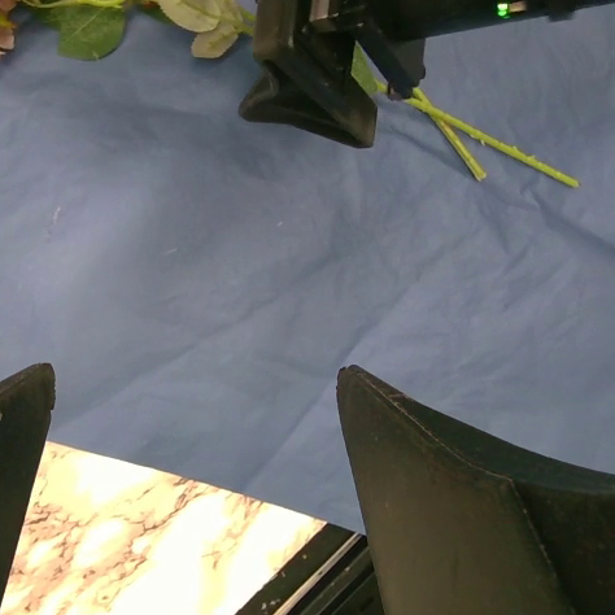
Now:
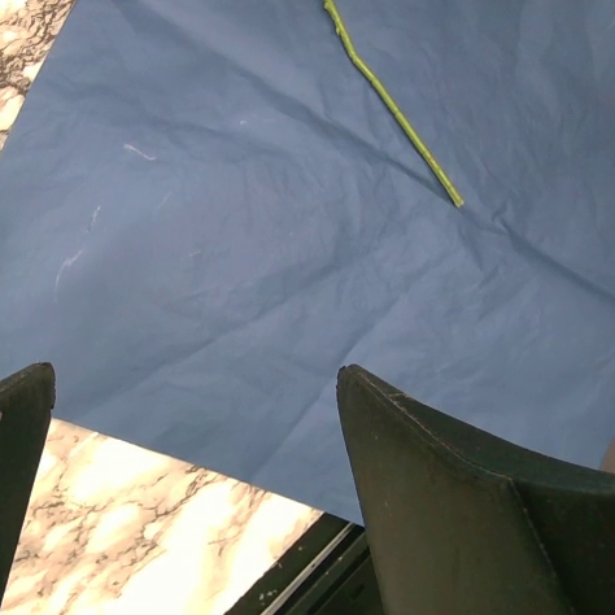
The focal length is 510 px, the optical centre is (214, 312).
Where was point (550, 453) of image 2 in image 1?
[590, 453]
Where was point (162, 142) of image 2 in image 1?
[128, 130]
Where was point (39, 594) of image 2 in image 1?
[26, 610]
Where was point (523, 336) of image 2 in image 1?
[558, 325]
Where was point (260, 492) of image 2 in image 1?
[255, 503]
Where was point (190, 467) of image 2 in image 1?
[177, 480]
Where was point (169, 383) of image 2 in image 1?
[149, 393]
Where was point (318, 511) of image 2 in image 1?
[321, 522]
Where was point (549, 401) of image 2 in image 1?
[589, 396]
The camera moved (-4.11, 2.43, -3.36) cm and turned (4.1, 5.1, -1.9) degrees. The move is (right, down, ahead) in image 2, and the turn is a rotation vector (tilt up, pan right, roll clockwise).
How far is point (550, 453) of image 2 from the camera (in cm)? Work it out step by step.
Same point in image 1: (590, 453)
Lens distortion: small
Corrected for the turn = (590, 453) rotated by (-4.1, -5.1, 1.9) degrees = (526, 495)
Disparity in y = 495 - 453 = 42 px
Pixels from centre = 495 - 312 = 183 px
Depth = (focal length * move down - pixels from centre * move ahead) / disparity = (510 * 2.43 - 183 * (-3.36)) / 42 = (1239.3 - (-614.88)) / 42 = 1854.18 / 42 = 44.1 cm
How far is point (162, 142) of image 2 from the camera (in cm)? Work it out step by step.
Same point in image 1: (128, 130)
Lens distortion: small
Corrected for the turn = (128, 130) rotated by (-4.1, -5.1, 1.9) degrees = (89, 164)
Disparity in x = 89 - 162 = -73 px
Pixels from centre = 89 - 214 = -125 px
Depth = (focal length * move right - pixels from centre * move ahead) / disparity = (510 * (-4.11) - (-125) * (-3.36)) / (-73) = (-2096.1 - 420) / (-73) = -2516.1 / (-73) = 34.5 cm
